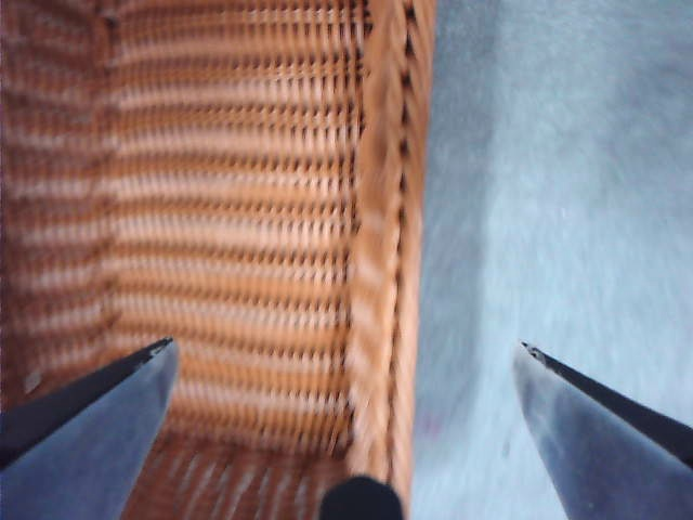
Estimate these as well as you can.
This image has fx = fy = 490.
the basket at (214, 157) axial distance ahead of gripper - 11.8 centimetres
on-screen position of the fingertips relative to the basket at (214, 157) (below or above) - Below
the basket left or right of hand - Left
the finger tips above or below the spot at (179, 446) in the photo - Above
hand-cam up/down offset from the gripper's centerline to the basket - 3.3 centimetres up
